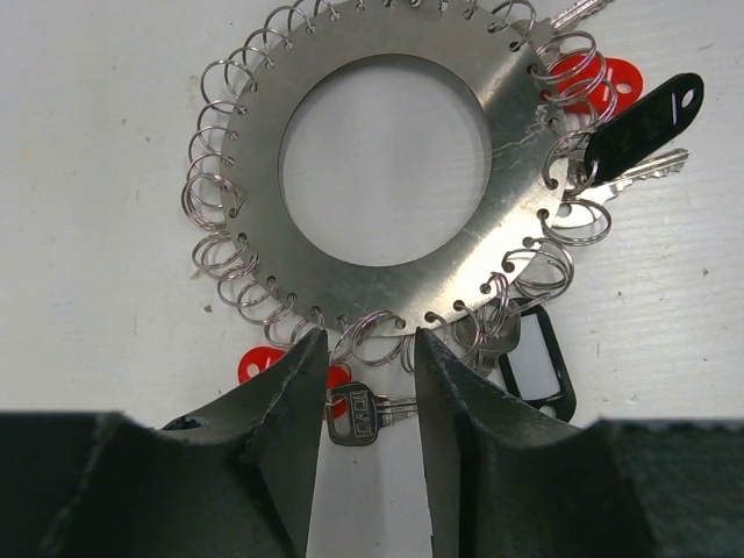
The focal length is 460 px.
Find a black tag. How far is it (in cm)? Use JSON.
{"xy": [657, 119], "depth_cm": 15.8}
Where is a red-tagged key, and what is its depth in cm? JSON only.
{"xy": [262, 357], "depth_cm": 18.6}
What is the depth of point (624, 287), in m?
0.16
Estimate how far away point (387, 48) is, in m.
0.19
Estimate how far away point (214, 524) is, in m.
0.05
